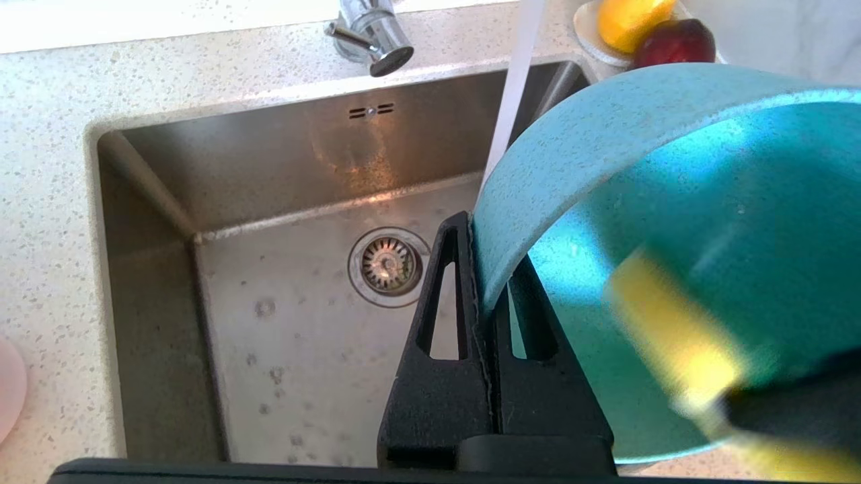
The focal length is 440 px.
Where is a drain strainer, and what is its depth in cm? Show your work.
Location: (390, 254)
Endpoints: (376, 304), (397, 227)
Size in the image = sqrt((397 - 376)^2 + (304 - 227)^2) = 80 px
True size ≈ 11.1 cm
Depth = focal length * true size / size in the image = 440 * 11.1 / 80 = 61.0 cm
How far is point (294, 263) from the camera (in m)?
0.56
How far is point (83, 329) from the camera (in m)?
0.29
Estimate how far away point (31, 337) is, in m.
0.28
